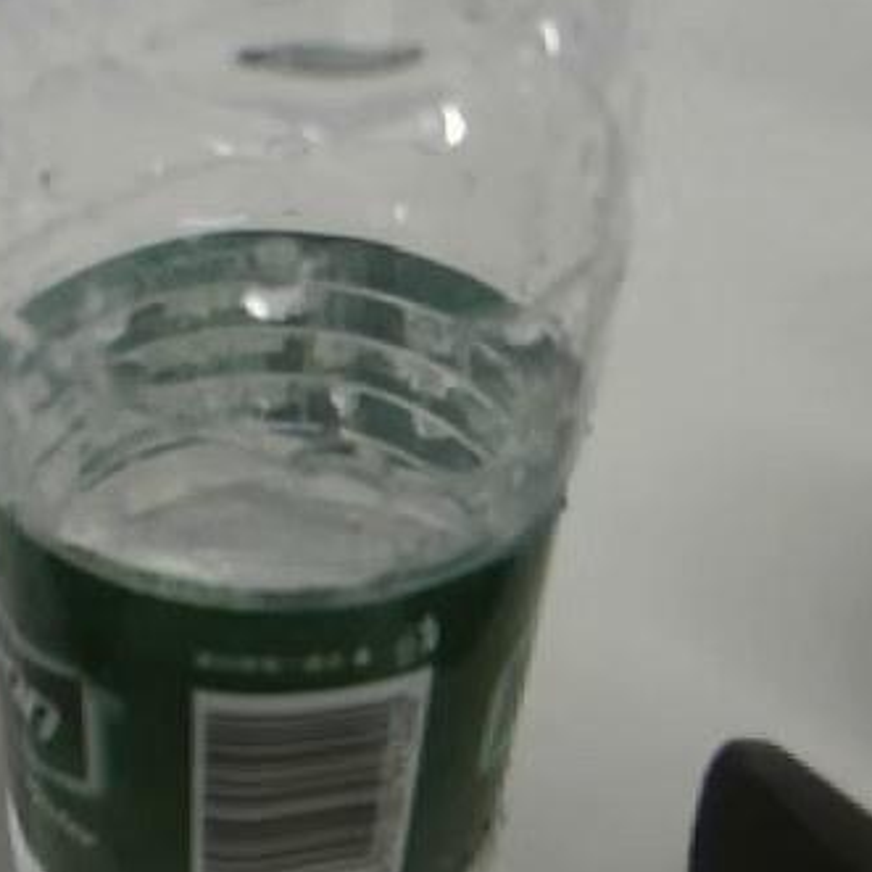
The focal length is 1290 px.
to point at the bottle located at (275, 649) how must the gripper move in left right and up down
Give it in inches. left 0.0 inches, up 0.8 inches
Where along the depth axis is the bottle located at (275, 649), counting from the camera (inches)? 4.2 inches
